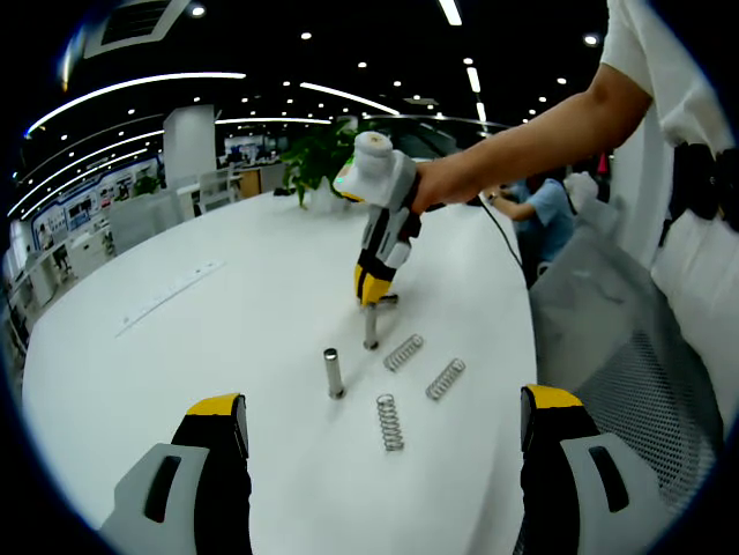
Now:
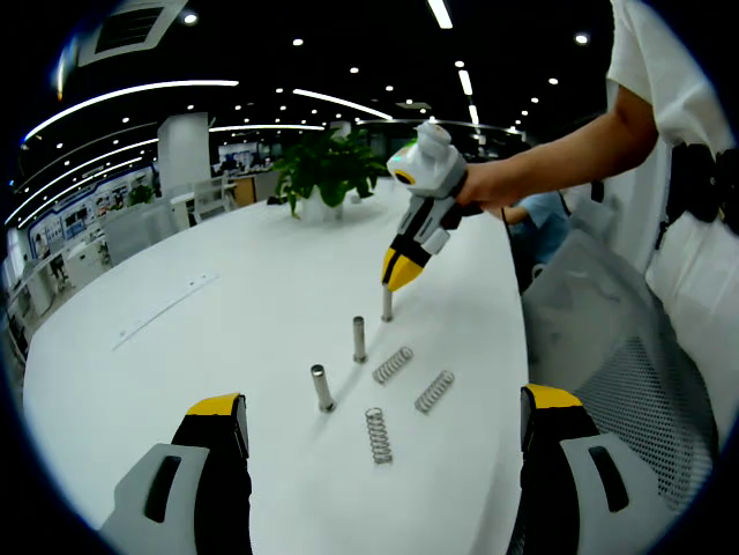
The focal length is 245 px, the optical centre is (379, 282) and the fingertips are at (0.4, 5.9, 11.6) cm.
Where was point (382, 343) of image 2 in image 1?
[394, 330]
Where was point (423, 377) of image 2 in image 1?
[434, 365]
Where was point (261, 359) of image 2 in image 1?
[268, 346]
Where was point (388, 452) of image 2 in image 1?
[400, 439]
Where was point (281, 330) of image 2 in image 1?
[288, 317]
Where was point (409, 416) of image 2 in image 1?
[420, 404]
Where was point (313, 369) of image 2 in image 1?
[326, 353]
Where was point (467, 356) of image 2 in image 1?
[477, 346]
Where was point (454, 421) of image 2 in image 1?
[465, 409]
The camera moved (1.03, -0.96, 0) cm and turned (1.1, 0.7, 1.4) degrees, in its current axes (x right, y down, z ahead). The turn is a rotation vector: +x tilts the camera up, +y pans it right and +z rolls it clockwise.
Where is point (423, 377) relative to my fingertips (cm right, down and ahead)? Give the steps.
Same point in image 1: (434, 365)
Lens distortion: small
Without the rotation = (434, 365) rotated by (-1.1, -0.7, -1.4) degrees = (433, 369)
Parallax in x = 433 - 423 = 10 px
Pixels from centre = 433 - 379 = 54 px
Depth = (focal length · move right - pixels from centre · move ahead) / parallax = (245 · 1.03 - 54 · 0) / 10 = (252.35 - 0) / 10 = 252.35 / 10 = 25.2 cm
Right of the camera ≈ 4.8 cm
Down from the camera ≈ 10.5 cm
Offset = (right, down, depth) - fingertips = (4.8, 10.5, 25.2) - (0.4, 5.9, 11.6) = (4.4, 4.6, 13.6) cm
If I closed now, would that point be between the fingertips? no
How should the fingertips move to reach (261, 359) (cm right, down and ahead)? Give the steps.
Same point in image 1: (268, 346)
Lens distortion: too large to triangulate
Depth by eye ≈ 26.4 cm
Right of the camera ≈ -14.4 cm
Down from the camera ≈ 9.4 cm
Offset = (right, down, depth) - fingertips = (-14.4, 9.4, 26.4) - (0.4, 5.9, 11.6) = (-14.8, 3.5, 14.8) cm
If I closed now, would that point be between the fingertips? no
